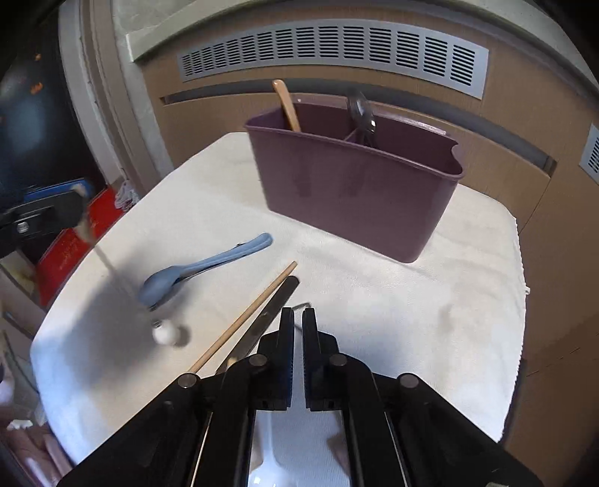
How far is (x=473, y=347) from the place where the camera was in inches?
5.43

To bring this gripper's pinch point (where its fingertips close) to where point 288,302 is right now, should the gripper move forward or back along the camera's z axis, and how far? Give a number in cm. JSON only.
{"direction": "forward", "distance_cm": 6.0}

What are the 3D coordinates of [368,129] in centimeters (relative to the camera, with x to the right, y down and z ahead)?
(6.3, -11.0, 17.6)

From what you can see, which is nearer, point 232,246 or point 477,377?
point 477,377

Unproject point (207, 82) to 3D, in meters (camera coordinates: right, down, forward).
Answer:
(-0.194, -0.369, 0.367)

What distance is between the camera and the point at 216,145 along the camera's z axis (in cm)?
40.2

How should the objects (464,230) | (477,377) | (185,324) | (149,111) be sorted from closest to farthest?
(477,377) < (185,324) < (464,230) < (149,111)

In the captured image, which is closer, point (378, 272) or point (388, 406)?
point (388, 406)

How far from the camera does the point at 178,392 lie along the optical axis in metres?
0.059

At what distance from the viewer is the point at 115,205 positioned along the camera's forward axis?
3.982ft

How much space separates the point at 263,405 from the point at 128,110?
2.478 ft

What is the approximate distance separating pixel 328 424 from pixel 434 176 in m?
0.180

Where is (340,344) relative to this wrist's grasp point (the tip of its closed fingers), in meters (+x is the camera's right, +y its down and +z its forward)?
(0.031, 0.031, 0.033)

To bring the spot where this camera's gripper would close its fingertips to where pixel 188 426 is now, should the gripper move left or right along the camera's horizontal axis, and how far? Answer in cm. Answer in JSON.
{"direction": "left", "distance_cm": 3.5}

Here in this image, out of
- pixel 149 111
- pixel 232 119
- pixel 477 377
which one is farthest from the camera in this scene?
pixel 149 111

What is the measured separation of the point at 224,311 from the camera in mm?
187

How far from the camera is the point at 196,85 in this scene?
1.262 ft

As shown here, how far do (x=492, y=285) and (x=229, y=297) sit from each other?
0.837 feet

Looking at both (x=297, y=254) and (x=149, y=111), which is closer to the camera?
(x=297, y=254)

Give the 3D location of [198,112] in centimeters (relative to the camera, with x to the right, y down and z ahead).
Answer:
(-24.2, -34.4, 44.6)

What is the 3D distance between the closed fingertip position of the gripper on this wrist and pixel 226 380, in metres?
0.066

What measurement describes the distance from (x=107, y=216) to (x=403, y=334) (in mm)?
1764

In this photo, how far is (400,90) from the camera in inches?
9.43

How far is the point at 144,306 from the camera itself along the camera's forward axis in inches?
7.58

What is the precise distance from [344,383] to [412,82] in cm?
34.1

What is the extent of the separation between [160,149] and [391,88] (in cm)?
69.2

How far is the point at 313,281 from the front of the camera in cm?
20.0
